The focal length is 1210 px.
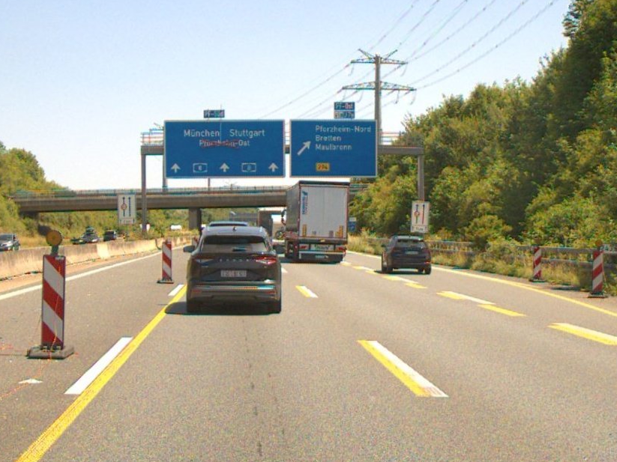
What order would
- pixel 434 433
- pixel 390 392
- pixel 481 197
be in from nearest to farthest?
pixel 434 433, pixel 390 392, pixel 481 197

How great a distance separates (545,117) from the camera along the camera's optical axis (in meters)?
74.4

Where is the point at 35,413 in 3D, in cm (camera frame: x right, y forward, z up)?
(-228, 1006, -146)

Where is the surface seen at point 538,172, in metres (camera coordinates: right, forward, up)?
(12.41, 65.88, 3.01)

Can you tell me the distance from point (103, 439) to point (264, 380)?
12.5ft

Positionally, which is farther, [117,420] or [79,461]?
[117,420]

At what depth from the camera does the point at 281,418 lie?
10.00 meters

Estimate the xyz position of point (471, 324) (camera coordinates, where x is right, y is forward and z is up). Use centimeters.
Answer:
(280, 2091, -154)

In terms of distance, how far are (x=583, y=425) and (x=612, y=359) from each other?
5.75 m

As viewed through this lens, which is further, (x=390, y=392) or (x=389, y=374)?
(x=389, y=374)

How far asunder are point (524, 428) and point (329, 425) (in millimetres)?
1562

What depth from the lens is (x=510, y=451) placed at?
861 cm

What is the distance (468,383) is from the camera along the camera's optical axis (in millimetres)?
12383

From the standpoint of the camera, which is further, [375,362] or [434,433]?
[375,362]

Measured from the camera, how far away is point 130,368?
13.4 metres

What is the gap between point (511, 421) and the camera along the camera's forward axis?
32.7 feet

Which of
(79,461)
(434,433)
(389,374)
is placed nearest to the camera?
(79,461)

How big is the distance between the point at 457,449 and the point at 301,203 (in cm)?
5230

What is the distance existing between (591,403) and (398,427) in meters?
2.54

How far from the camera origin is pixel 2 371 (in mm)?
13025

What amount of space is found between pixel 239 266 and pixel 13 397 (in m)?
11.3

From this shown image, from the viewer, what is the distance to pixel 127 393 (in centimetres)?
1140

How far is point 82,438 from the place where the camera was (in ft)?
29.1
